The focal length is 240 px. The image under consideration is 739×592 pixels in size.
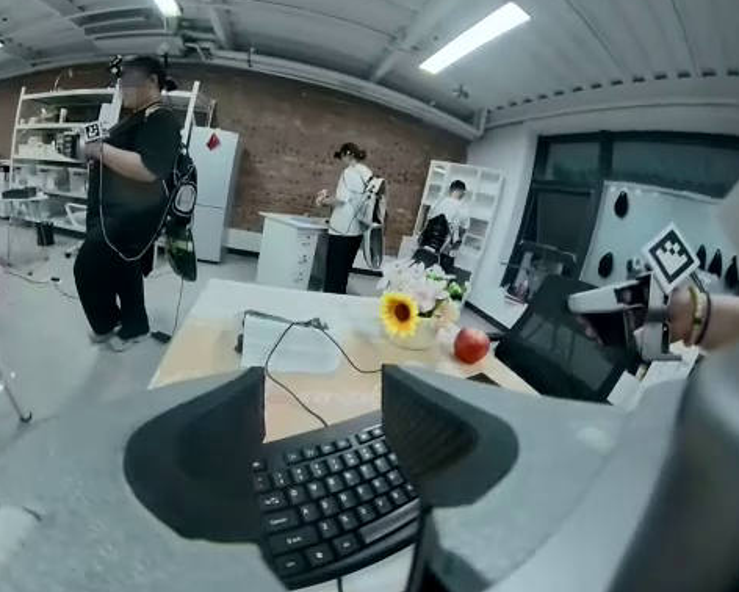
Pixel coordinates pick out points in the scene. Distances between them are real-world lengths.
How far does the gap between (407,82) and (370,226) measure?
226.1cm

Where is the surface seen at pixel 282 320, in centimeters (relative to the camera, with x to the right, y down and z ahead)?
(-13.9, 4.3, 37.0)

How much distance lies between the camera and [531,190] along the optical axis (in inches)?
105.95

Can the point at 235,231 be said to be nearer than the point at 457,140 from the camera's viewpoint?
Yes

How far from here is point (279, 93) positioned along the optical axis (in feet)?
7.083

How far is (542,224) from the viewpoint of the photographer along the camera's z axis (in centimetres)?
277.8

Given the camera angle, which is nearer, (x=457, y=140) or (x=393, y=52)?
(x=393, y=52)

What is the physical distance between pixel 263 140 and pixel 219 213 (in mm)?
1184

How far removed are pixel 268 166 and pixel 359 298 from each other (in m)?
2.764

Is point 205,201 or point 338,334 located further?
point 205,201

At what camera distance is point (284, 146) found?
8.194 feet

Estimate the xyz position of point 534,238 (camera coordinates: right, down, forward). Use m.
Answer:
(2.300, -0.692, 2.946)

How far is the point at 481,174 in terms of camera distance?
2774 millimetres

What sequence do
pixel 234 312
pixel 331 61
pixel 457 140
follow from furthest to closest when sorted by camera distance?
pixel 457 140 > pixel 331 61 > pixel 234 312

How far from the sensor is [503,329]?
294.7 cm

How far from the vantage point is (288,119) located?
2364mm

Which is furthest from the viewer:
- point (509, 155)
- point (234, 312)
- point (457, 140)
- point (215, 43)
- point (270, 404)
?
point (457, 140)

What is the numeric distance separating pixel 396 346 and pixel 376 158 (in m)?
3.200

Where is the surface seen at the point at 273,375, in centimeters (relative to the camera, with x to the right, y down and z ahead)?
(-14.4, 12.6, 34.4)

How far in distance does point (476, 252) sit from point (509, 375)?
2.867 meters

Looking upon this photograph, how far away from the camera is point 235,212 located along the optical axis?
2641mm

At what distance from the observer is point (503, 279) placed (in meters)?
3.110

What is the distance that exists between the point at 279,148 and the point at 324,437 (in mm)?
3217
